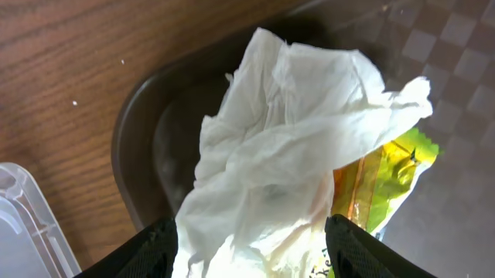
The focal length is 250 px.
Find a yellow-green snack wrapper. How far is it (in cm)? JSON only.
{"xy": [384, 181], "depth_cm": 10.0}
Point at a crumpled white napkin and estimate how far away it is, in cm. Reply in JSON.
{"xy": [286, 154], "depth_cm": 9.5}
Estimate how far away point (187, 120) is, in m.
0.134
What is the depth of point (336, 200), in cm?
10.6
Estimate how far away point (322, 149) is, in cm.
9.4
